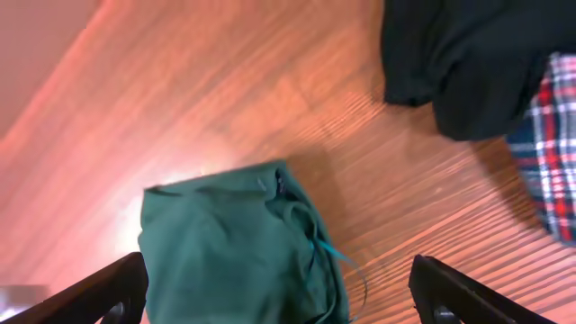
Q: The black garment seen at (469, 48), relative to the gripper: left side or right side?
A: Right.
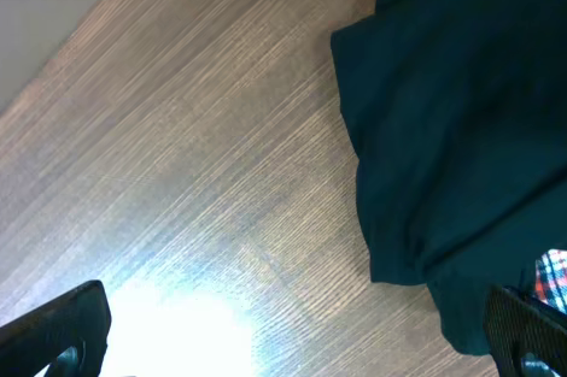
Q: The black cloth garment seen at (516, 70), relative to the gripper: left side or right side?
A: Right.
